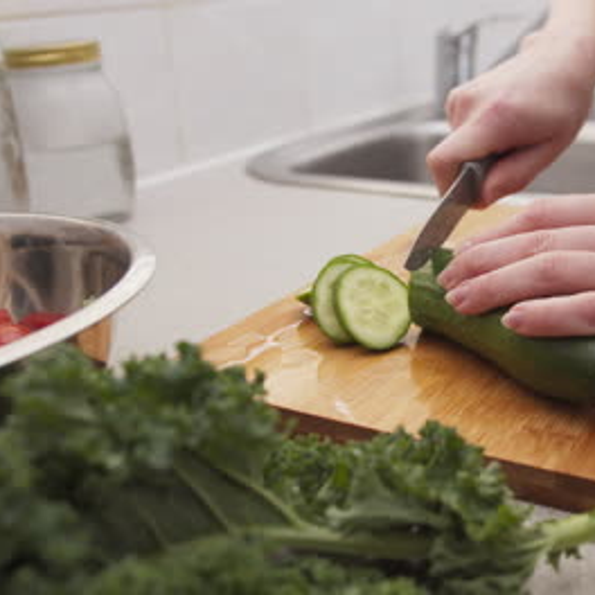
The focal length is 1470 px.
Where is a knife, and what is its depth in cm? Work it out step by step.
Pixel: (449, 210)
Opposite edges: (409, 269), (490, 156)
Apparent size = sqrt((490 - 409)^2 + (269 - 156)^2) = 139 px
True size ≈ 8.3 cm
Distance = focal length * true size / apparent size = 1470 * 8.3 / 139 = 87.8 cm
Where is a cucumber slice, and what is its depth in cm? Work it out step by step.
Pixel: (327, 300)
Opposite edges: (332, 341), (334, 258)
Apparent size = sqrt((334 - 332)^2 + (341 - 258)^2) = 83 px
True size ≈ 4.7 cm
Distance = focal length * true size / apparent size = 1470 * 4.7 / 83 = 83.2 cm
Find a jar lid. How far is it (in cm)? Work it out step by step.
Pixel: (52, 55)
Opposite edges: (5, 57), (100, 50)
Apparent size = sqrt((100 - 5)^2 + (57 - 50)^2) = 95 px
True size ≈ 6.4 cm
Distance = focal length * true size / apparent size = 1470 * 6.4 / 95 = 99.0 cm
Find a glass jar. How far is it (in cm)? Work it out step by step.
Pixel: (73, 131)
Opposite edges: (43, 46), (100, 217)
Apparent size = sqrt((100 - 43)^2 + (217 - 46)^2) = 180 px
True size ≈ 12.6 cm
Distance = focal length * true size / apparent size = 1470 * 12.6 / 180 = 102.9 cm
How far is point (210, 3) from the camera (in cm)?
125.4
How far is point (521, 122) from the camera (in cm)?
91.5
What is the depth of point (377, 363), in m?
0.812
